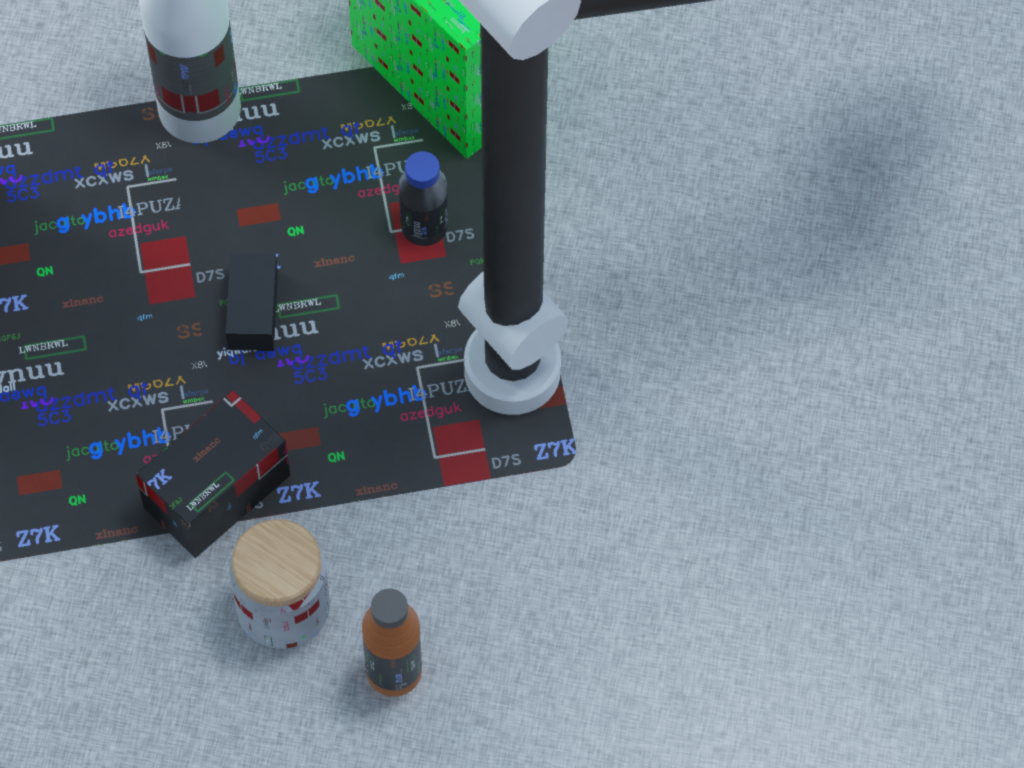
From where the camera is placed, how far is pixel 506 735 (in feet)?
9.08

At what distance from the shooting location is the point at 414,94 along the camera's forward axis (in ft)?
9.87

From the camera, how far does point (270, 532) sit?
8.959ft

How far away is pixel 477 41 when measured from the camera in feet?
9.32

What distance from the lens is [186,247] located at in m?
2.97

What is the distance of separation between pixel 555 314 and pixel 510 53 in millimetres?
482

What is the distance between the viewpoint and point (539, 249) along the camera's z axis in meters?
2.67

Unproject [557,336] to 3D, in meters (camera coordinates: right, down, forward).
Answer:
(0.039, -0.041, 2.815)

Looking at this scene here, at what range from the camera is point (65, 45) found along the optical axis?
3058 mm

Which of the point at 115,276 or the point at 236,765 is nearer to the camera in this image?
the point at 236,765

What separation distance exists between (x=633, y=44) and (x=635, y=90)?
0.05 meters

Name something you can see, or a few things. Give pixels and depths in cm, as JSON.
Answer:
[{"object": "bottle", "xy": [423, 200], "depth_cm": 289.6}]

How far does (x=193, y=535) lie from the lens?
2792mm

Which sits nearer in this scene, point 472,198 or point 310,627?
point 310,627

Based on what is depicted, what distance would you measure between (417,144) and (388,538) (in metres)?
0.39

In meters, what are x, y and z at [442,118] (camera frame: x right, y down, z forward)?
(-0.063, -0.242, 2.989)

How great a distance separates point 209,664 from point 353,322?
34.5 cm

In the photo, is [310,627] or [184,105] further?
[184,105]
